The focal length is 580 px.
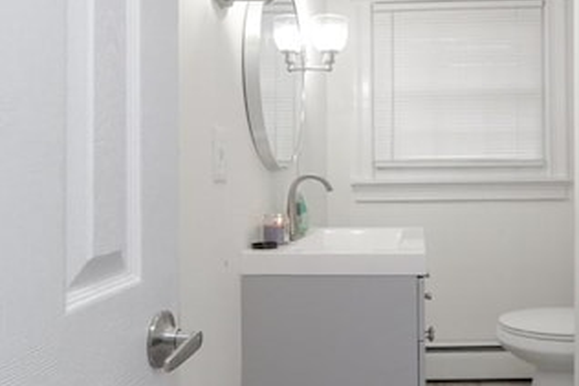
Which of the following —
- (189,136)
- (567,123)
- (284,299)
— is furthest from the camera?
(567,123)

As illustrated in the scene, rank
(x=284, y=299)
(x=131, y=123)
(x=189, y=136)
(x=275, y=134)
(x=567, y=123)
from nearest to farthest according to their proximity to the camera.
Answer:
(x=131, y=123), (x=189, y=136), (x=284, y=299), (x=275, y=134), (x=567, y=123)

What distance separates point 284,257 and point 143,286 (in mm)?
942

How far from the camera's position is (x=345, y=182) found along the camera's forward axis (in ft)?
10.4

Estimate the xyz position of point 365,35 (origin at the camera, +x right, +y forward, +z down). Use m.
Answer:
(0.43, 3.10, -0.87)

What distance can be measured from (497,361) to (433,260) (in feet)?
2.07

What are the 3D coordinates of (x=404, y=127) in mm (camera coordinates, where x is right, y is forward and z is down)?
(639, 3109, -366)

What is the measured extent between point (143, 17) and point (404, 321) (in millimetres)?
1161

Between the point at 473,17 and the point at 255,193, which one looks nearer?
the point at 255,193

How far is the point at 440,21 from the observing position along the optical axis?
303 centimetres

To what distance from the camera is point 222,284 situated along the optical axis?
1549 millimetres

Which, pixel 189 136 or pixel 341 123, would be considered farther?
pixel 341 123

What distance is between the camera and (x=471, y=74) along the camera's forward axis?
302 centimetres

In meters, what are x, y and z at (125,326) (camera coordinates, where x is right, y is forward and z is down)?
(-0.17, 0.69, 0.15)

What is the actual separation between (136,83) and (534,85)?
2751 millimetres

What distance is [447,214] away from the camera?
10.1 feet

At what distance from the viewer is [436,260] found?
3064 millimetres

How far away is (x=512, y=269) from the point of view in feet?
9.79

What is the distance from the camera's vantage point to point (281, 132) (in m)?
2.09

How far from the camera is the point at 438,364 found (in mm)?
3052

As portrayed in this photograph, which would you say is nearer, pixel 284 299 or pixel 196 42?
pixel 196 42

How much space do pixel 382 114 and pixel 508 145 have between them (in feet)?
2.36

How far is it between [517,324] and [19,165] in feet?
7.35
